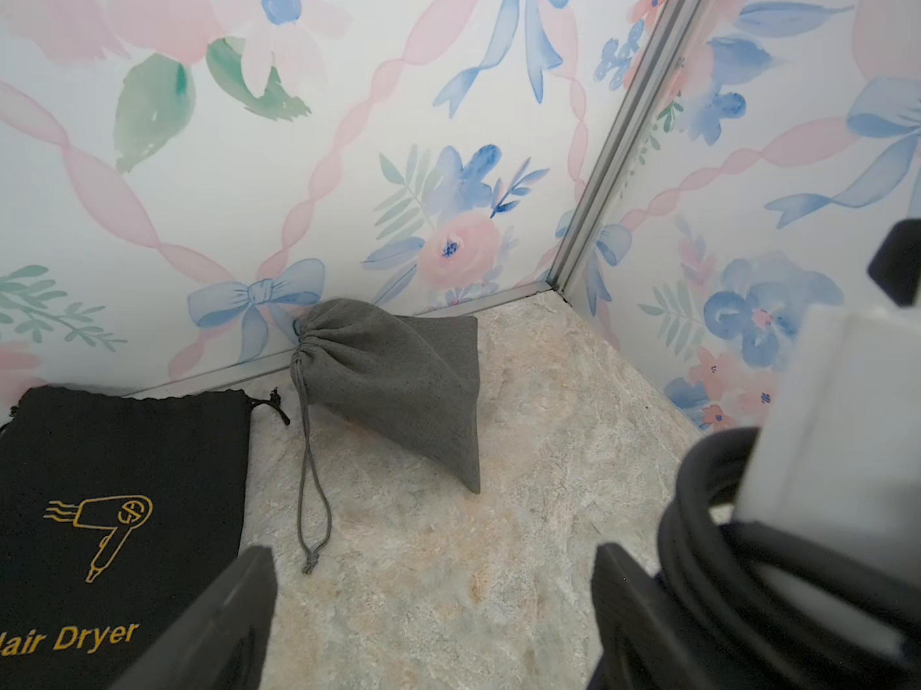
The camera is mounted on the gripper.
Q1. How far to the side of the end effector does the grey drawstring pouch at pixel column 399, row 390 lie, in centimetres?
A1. Left: 3.7 centimetres.

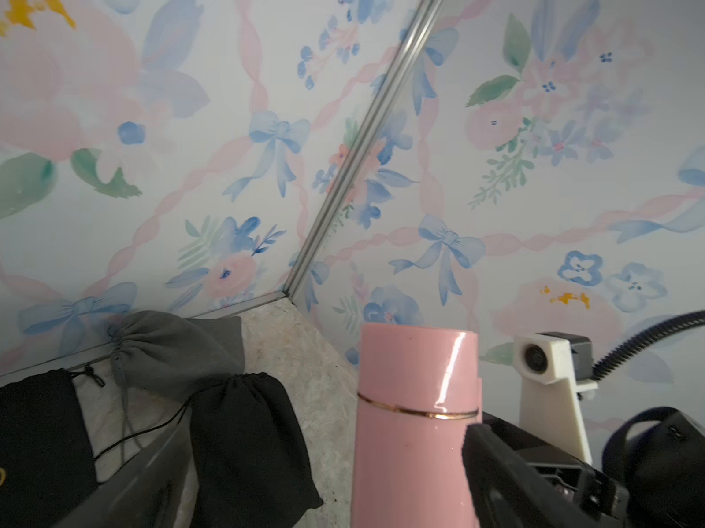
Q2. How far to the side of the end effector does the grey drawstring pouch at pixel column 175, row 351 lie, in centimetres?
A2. Left: 23.0 centimetres.

